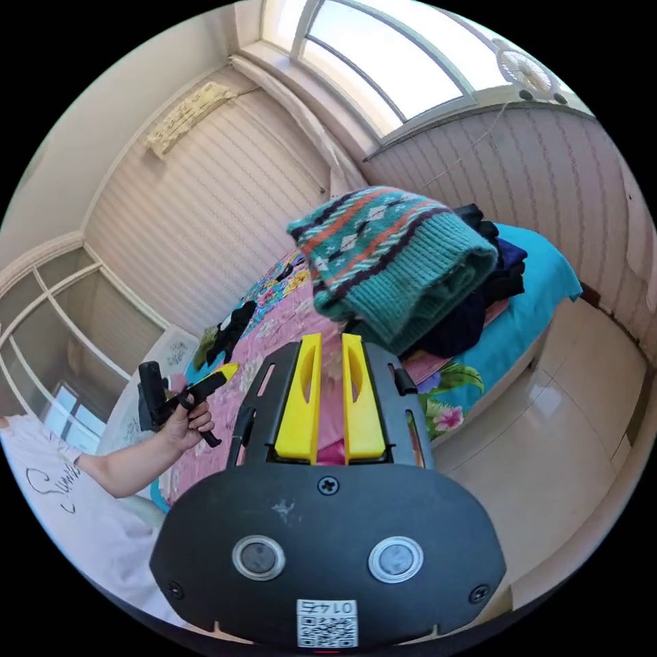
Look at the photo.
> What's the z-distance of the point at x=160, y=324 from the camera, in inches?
That's 72.2 in.
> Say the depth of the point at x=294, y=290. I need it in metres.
About 1.015 m.
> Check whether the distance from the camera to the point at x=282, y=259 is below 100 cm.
No.
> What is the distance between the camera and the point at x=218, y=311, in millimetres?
Approximately 2056 mm.
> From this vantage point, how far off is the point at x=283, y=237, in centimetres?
184.4 cm, roughly.
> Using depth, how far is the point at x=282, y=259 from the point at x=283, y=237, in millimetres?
It's about 238 mm.
